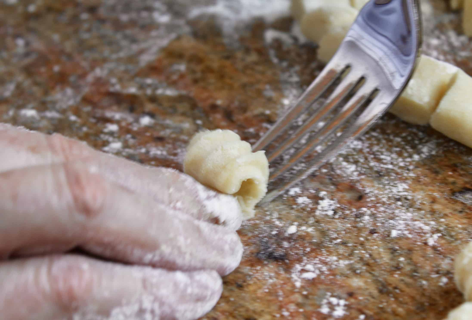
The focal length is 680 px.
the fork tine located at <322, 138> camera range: 19.1 cm
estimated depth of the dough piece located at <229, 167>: 17.2 cm
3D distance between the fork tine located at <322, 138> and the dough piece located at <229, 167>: 3.4 cm
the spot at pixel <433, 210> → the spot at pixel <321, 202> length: 3.0 cm
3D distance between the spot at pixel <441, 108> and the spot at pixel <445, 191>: 2.6 cm
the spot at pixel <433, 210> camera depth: 18.2 cm
